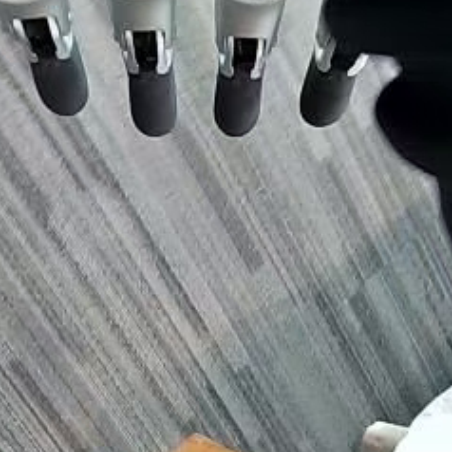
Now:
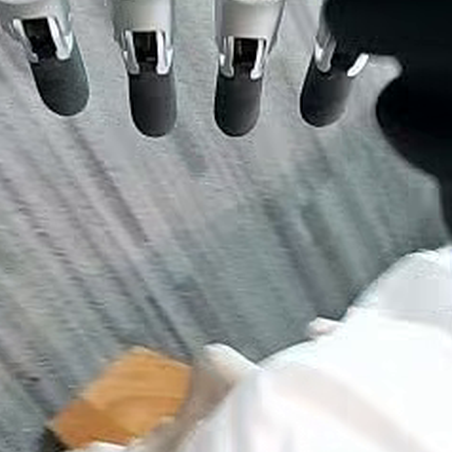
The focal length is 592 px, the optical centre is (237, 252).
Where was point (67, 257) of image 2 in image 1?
[134, 347]
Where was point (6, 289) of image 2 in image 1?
[79, 377]
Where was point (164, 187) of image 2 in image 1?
[223, 280]
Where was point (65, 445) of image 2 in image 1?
out of view
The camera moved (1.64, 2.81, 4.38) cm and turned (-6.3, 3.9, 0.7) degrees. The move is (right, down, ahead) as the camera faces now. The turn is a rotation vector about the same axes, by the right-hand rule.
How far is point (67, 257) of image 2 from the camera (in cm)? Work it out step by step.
Same point in image 1: (134, 347)
Lens distortion: small
With the camera's turn undone = (134, 347) rotated by (6.3, -3.9, -0.7) degrees = (94, 283)
Disparity in x = 94 - 67 = 27 px
Pixels from centre = 94 - 237 = -143 px
Depth = (focal length * move right - pixels from centre * move ahead) / disparity = (592 * 1.64 - (-143) * 4.38) / 27 = (970.88 - (-626.34)) / 27 = 1597.22 / 27 = 59.2 cm
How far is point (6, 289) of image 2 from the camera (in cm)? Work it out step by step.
Same point in image 1: (79, 377)
Lens distortion: small
With the camera's turn undone = (79, 377) rotated by (6.3, -3.9, -0.7) degrees = (39, 314)
Disparity in x = 39 - 6 = 33 px
Pixels from centre = 39 - 237 = -198 px
Depth = (focal length * move right - pixels from centre * move ahead) / disparity = (592 * 1.64 - (-198) * 4.38) / 33 = (970.88 - (-867.24)) / 33 = 1838.12 / 33 = 55.7 cm
